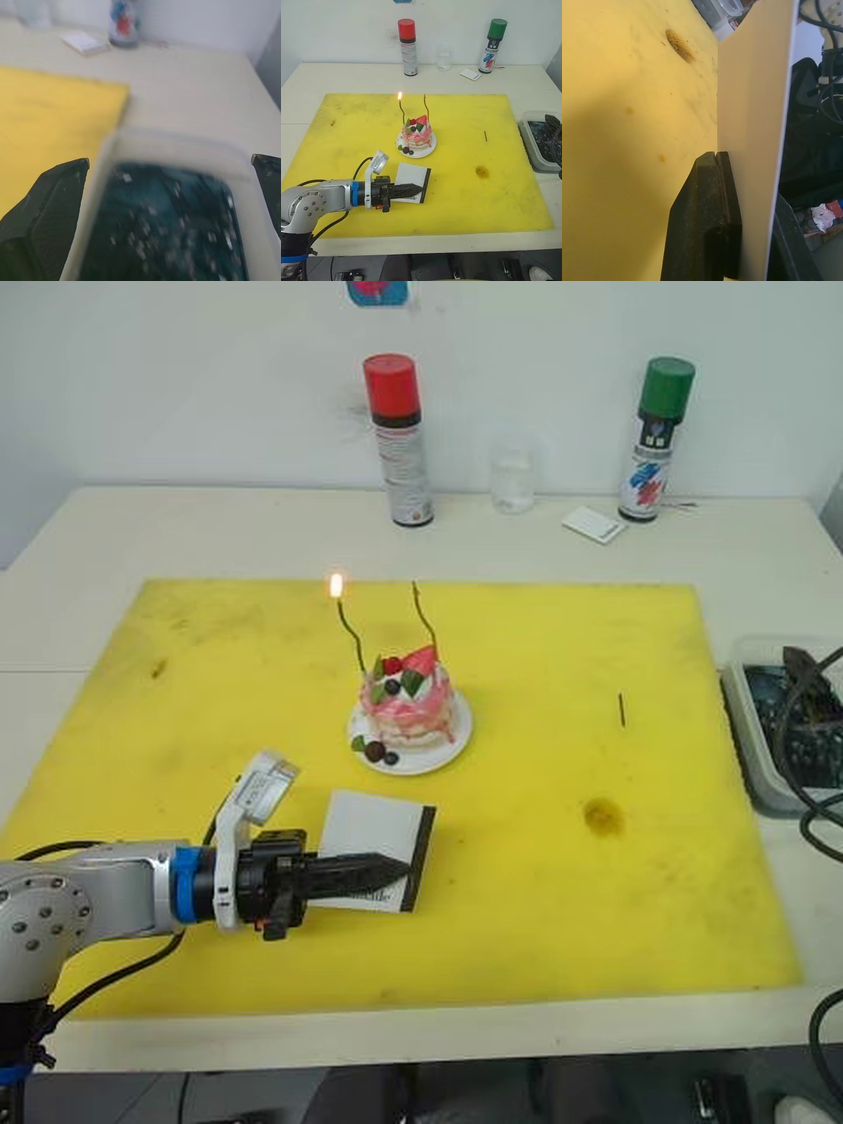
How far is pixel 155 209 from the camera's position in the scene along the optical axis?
8.59 inches

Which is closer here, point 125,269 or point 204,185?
point 125,269

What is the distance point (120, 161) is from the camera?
0.810 ft

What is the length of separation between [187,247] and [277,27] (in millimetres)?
540

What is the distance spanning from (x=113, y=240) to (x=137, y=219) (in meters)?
0.03

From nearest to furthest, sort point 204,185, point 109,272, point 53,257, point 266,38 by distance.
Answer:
1. point 53,257
2. point 109,272
3. point 204,185
4. point 266,38

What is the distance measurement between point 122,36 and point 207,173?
1.208 feet

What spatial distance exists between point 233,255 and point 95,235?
0.12 m

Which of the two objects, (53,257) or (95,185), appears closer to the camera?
(53,257)

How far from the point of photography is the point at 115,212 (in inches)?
8.00

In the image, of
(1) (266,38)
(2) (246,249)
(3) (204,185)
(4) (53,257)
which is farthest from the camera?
(1) (266,38)

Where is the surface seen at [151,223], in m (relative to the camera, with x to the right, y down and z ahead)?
(0.010, 0.075, 0.208)

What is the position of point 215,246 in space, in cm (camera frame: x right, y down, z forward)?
(6.6, 9.5, 20.0)

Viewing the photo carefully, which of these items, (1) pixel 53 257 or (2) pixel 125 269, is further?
(2) pixel 125 269

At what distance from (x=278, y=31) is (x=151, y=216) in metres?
0.52

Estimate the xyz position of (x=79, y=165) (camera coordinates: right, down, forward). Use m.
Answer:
(-0.025, 0.010, 0.094)

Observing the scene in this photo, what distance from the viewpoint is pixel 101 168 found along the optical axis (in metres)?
0.22

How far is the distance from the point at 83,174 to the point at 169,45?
0.53 metres

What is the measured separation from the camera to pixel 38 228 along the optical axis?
62 millimetres

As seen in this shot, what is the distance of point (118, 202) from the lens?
0.21 metres

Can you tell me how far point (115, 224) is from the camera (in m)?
0.20

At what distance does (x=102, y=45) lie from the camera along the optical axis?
508 millimetres

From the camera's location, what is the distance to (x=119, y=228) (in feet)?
0.64
